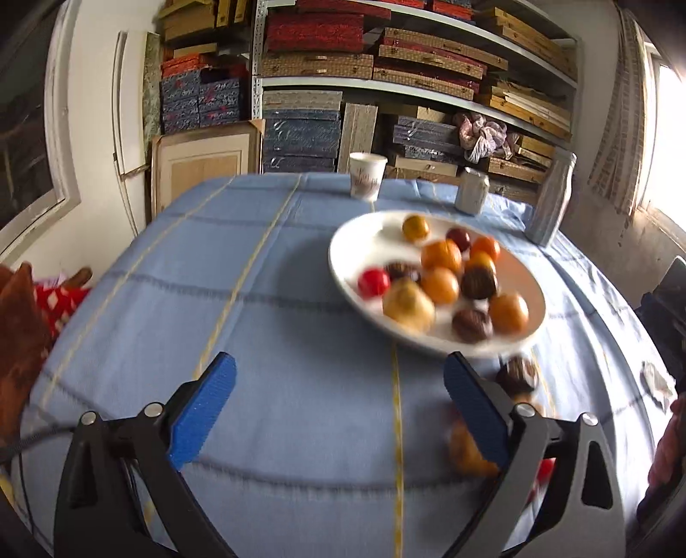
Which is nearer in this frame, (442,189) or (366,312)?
(366,312)

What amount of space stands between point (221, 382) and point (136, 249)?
0.33 meters

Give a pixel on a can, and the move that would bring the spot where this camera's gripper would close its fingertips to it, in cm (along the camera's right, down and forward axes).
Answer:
(472, 190), offset (26.8, -22.2, 33.0)

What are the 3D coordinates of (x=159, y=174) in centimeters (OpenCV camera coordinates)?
(-95.8, -57.9, 107.8)

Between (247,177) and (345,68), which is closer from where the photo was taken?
(247,177)

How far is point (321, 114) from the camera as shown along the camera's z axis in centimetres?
110.7

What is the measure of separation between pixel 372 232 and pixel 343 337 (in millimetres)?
162

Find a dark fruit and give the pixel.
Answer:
(517, 376)

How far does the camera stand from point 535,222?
16.47 inches

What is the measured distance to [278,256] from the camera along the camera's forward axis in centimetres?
31.6

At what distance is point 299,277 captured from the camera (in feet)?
0.94

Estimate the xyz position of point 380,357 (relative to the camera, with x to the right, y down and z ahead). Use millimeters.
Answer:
(35, 62, 213)

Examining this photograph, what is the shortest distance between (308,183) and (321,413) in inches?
19.01

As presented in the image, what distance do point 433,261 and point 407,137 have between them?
1.16m

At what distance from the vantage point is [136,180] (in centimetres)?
103.6

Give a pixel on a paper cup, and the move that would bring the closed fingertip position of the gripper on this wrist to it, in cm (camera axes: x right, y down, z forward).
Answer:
(367, 175), offset (5.1, -23.2, 32.2)

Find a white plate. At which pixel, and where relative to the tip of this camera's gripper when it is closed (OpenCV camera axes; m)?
[343, 258], offset (0.005, -0.061, 0.147)

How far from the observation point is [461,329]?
0.21 m

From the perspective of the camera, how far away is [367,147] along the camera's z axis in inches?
48.25

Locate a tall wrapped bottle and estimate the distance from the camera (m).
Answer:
[553, 200], 0.371 m

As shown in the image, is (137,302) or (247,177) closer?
(137,302)

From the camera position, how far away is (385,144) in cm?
126.9
